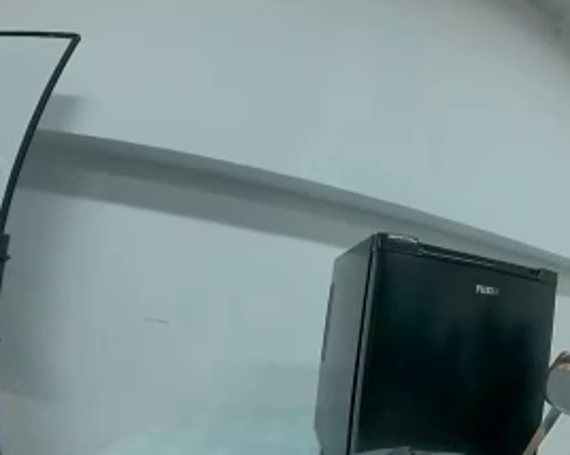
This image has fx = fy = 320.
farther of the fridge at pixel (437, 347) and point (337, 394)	point (337, 394)
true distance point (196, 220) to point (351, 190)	0.508m
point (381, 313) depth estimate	0.456m
